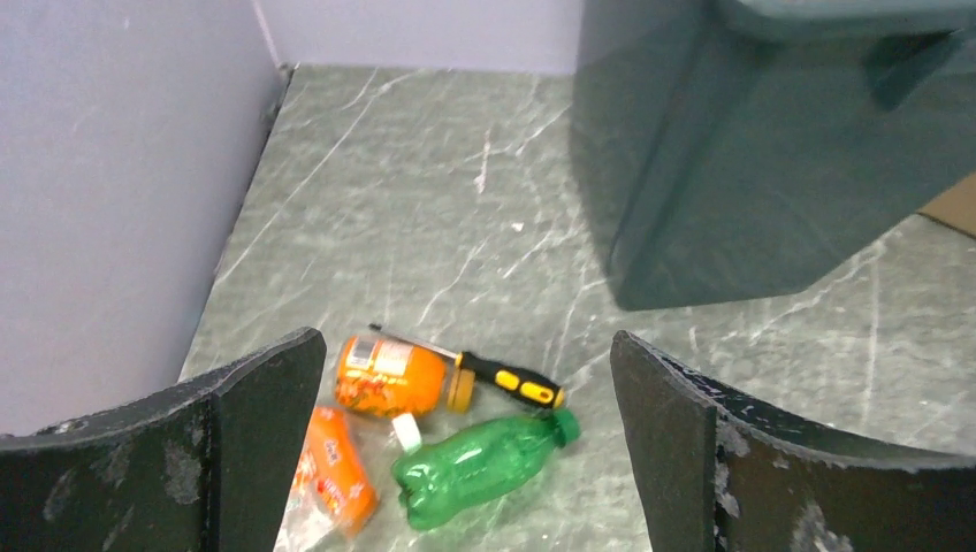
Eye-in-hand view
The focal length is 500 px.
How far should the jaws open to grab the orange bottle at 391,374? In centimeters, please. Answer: About 6.1 cm.
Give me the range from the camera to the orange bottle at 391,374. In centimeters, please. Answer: About 41.9 cm.
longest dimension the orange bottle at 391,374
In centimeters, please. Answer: About 11.6 cm.
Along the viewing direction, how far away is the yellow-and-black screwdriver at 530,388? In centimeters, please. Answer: About 44.5 cm.
